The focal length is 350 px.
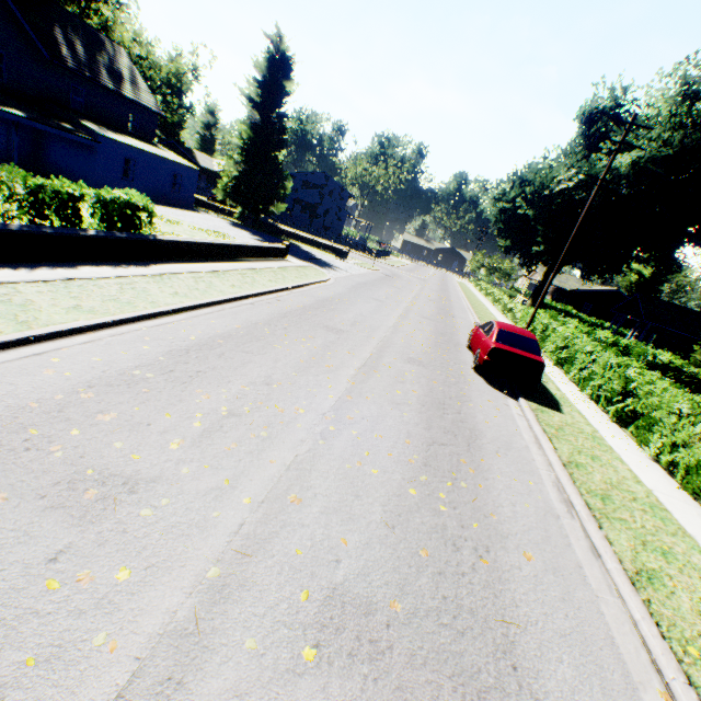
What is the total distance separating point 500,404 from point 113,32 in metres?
47.7

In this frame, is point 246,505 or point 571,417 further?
point 571,417

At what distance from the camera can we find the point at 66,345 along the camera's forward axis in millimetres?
5535

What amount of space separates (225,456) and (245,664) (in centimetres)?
222

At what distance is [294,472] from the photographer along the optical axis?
176 inches

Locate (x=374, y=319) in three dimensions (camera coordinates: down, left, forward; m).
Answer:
(-1.25, -0.94, 13.99)

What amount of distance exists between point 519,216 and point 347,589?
43.8m

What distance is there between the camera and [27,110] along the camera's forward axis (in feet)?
67.7

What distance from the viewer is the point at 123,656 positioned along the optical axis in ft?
7.68

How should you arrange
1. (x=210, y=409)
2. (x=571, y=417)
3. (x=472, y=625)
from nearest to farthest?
(x=472, y=625) → (x=210, y=409) → (x=571, y=417)

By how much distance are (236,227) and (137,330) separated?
2562cm

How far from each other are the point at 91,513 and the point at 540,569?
496cm

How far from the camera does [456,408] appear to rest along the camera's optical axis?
8.18 m

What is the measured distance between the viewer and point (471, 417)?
7941 mm

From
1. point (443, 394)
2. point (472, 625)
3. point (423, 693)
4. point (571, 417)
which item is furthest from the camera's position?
point (571, 417)

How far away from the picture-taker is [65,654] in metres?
2.26

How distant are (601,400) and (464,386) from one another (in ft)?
17.9

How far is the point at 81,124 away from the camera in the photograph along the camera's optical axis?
23.2m

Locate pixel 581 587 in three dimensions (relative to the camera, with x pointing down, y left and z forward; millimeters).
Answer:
(2865, -2785, 4234)

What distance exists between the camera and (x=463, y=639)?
3.19 m

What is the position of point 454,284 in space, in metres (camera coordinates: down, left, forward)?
(-9.97, -15.58, 52.75)

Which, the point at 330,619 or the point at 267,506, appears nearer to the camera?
the point at 330,619

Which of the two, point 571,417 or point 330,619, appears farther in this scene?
point 571,417
